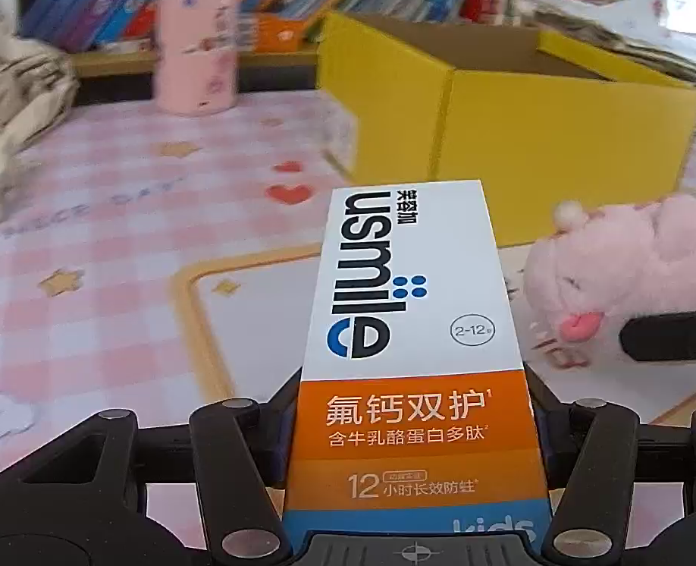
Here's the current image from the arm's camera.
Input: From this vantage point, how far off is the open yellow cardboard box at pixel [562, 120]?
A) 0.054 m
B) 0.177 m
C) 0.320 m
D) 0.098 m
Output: C
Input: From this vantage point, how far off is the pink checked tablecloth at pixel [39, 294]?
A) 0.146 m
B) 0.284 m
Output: B
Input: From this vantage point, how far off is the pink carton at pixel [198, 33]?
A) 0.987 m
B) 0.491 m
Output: B
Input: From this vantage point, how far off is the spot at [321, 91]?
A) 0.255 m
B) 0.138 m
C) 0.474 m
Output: C
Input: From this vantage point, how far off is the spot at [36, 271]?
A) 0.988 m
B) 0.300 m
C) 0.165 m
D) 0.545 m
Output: B
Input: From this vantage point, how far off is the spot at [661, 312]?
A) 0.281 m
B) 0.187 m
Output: B
